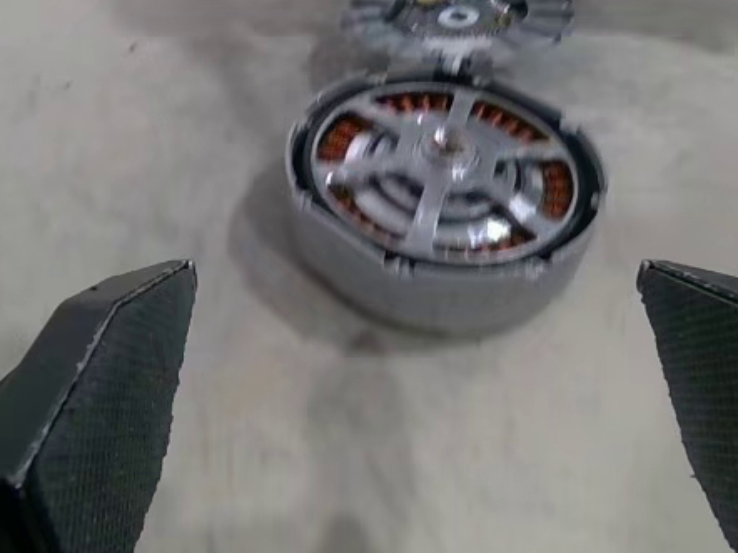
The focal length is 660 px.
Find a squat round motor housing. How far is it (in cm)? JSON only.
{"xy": [448, 191], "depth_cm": 19.8}
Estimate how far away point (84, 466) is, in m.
0.067
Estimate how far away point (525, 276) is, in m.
0.182
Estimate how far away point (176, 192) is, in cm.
22.5
